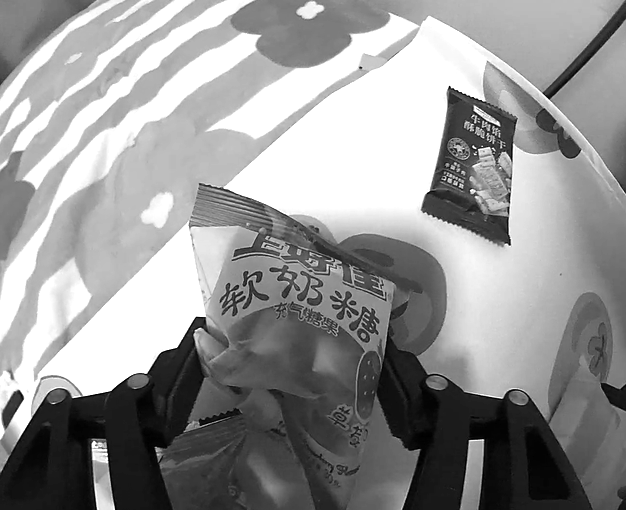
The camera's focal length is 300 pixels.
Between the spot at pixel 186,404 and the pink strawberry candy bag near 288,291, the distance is 4.7 centimeters.
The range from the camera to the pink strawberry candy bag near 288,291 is 8.6 centimeters.
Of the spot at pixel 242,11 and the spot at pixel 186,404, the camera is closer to the spot at pixel 186,404.
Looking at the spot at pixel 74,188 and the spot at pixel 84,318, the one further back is the spot at pixel 74,188.
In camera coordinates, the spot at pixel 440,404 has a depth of 6.7 centimeters.
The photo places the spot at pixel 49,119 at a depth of 37.0 centimeters.
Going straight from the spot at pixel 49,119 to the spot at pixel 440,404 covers 70.4 centimeters.
